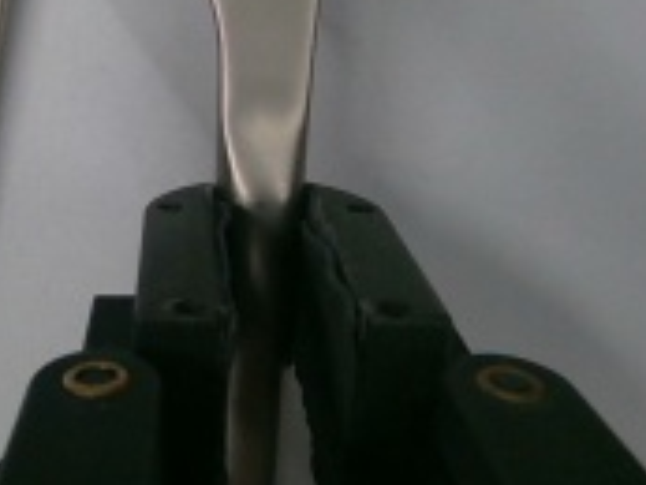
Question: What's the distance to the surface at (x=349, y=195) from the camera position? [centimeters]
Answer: 9.6 centimeters

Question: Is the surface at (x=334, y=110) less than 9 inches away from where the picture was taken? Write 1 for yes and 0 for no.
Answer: 1

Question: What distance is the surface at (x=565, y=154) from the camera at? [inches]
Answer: 4.9 inches

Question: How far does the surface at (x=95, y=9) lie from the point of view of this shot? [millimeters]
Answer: 121 millimeters

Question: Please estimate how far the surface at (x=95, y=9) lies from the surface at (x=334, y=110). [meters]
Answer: 0.040 meters

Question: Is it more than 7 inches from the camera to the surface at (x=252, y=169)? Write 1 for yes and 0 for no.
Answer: 0

